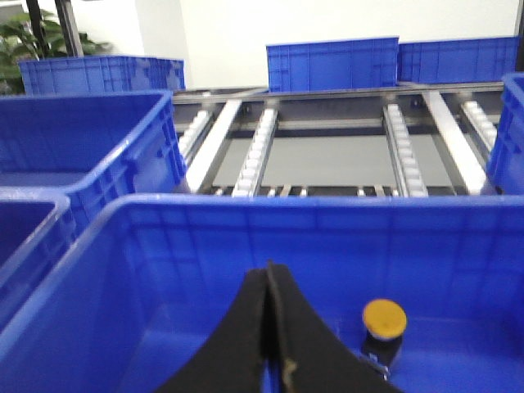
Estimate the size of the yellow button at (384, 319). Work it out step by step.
Physical size ≈ 3.8 cm
Edge pixels: (363, 319), (406, 319)
Size in the image = 406 - 363 = 43 px
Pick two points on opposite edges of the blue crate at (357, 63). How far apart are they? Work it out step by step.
Physical size ≈ 42.7 cm
Edge pixels: (269, 70), (396, 61)
Size in the image = √((396 - 269)² + (70 - 61)²) = 127 px
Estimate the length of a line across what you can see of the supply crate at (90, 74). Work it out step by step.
Physical size ≈ 72.5 cm
Edge pixels: (22, 77), (183, 71)
Size in the image = √((183 - 22)² + (77 - 71)²) = 161 px
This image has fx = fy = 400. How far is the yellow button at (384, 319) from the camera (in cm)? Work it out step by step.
Distance = focal length × physical size / size in the image = 400 × 3.8 / 43 = 35.3 cm
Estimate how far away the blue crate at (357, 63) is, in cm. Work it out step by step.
Distance = focal length × physical size / size in the image = 400 × 42.7 / 127 = 134.5 cm
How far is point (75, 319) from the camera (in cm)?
34.9
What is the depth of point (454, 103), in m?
0.98
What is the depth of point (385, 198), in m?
0.38
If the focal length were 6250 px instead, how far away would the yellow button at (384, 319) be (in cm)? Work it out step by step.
Distance = focal length × physical size / size in the image = 6250 × 3.8 / 43 = 552.3 cm
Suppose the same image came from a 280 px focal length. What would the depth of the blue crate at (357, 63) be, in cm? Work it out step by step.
Distance = focal length × physical size / size in the image = 280 × 42.7 / 127 = 94.1 cm
